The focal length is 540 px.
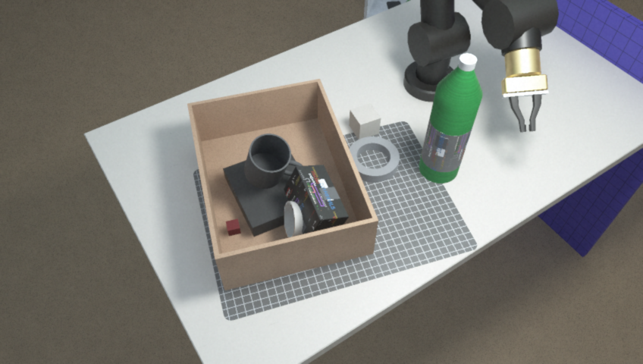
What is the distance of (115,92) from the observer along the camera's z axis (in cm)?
236.0

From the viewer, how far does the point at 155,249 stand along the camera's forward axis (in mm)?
1080

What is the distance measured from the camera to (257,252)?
95.0cm

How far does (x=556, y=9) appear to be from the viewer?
105.9cm

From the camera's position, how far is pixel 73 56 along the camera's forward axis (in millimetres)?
2508

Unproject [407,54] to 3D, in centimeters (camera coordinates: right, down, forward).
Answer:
(23.4, -34.7, 145.2)

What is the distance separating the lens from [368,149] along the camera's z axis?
48.71 inches

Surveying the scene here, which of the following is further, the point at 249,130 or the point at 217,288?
the point at 249,130

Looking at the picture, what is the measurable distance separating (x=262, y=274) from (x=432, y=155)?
429 mm

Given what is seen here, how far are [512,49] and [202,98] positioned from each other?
0.737m

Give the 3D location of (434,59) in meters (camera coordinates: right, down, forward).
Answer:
(0.262, -0.283, 1.235)

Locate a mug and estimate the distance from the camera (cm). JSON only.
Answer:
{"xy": [268, 158], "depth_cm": 114.2}

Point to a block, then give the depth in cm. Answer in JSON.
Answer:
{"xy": [365, 121], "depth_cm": 122.3}

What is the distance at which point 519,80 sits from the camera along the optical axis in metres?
1.072

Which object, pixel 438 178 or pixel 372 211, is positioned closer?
pixel 372 211

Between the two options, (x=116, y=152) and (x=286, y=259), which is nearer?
(x=286, y=259)

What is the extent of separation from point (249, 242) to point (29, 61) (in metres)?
1.969

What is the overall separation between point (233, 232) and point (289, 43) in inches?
65.58

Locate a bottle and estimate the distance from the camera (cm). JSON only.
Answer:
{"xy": [451, 122], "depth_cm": 103.1}

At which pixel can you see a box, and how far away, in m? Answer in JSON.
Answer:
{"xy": [315, 198], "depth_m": 0.999}

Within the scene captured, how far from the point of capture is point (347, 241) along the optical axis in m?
1.007
